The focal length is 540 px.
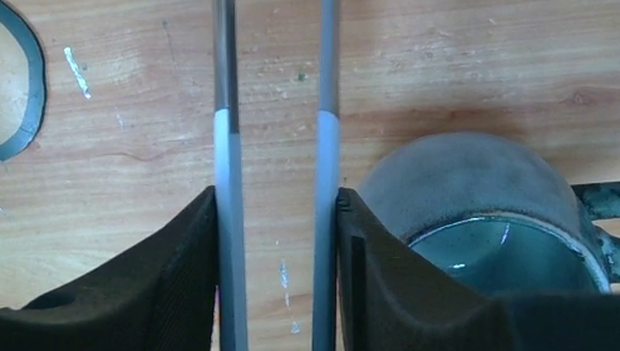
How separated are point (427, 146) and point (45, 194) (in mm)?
196

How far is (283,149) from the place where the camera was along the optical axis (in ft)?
0.844

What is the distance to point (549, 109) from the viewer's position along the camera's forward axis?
0.783 ft

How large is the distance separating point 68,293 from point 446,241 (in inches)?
8.11

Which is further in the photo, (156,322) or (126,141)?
(126,141)

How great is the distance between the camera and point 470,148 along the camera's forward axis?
0.197 m

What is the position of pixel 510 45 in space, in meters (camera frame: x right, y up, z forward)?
(0.087, 0.056, 0.230)

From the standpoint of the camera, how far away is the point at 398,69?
0.238 m

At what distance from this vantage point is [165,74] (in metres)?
0.249

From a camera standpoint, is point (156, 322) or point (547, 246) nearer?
point (156, 322)

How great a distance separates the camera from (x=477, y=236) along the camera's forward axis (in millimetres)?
256

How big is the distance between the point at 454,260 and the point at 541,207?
9.6 centimetres

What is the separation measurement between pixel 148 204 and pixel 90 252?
0.045m

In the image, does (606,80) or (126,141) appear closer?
(606,80)

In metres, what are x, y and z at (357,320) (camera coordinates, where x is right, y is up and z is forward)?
(0.008, -0.026, 0.100)

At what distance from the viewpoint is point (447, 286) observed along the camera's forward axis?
83mm

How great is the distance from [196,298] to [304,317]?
187mm

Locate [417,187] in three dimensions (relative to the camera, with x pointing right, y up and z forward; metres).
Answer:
(0.037, -0.004, 0.189)

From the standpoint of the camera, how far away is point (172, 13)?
23.8 centimetres

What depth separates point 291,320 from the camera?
291 mm

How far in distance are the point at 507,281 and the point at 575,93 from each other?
0.090 metres

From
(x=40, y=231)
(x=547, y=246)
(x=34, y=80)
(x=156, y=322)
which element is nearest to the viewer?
(x=156, y=322)

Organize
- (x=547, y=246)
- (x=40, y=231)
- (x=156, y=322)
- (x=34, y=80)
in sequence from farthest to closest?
1. (x=40, y=231)
2. (x=34, y=80)
3. (x=547, y=246)
4. (x=156, y=322)
